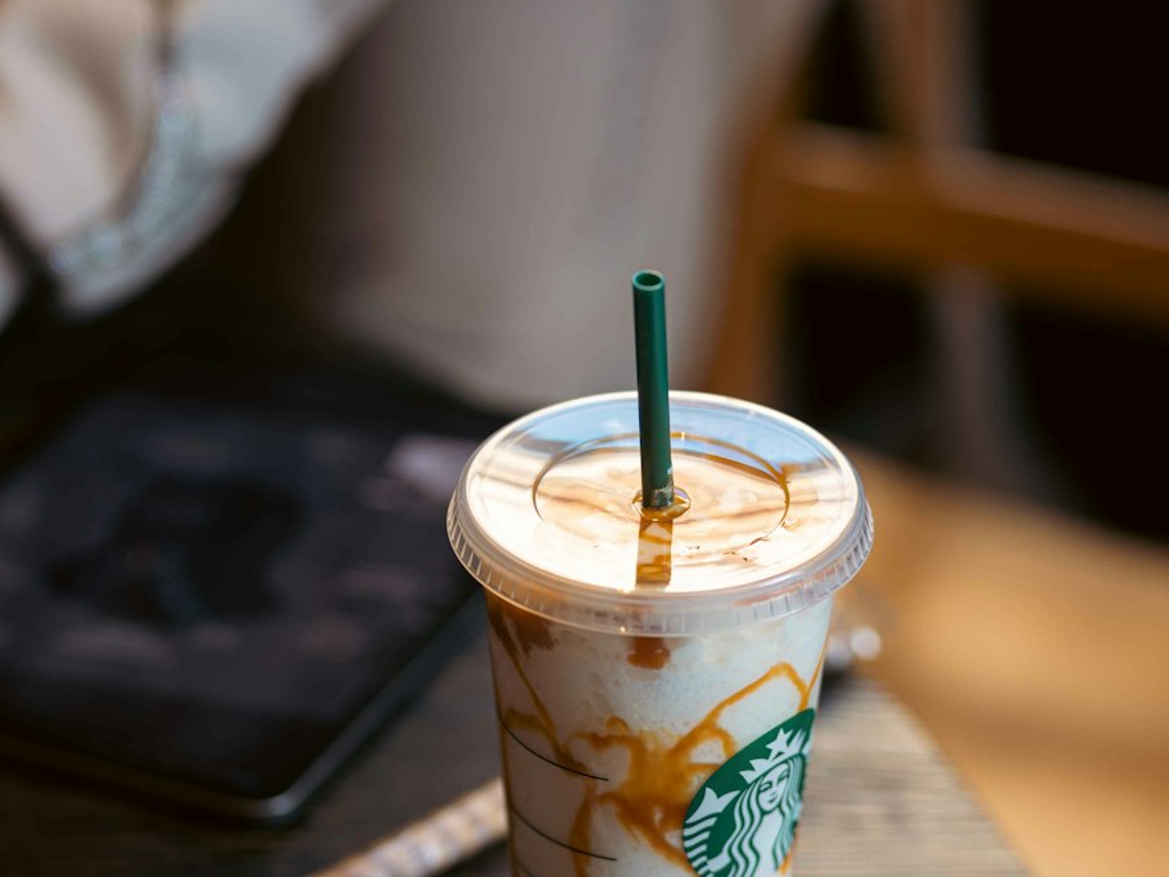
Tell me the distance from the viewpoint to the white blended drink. Approximately 64.2cm
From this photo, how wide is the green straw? Approximately 0.7cm
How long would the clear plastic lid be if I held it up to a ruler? Approximately 10.1cm
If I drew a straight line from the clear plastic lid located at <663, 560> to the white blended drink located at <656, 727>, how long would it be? Approximately 4.2cm
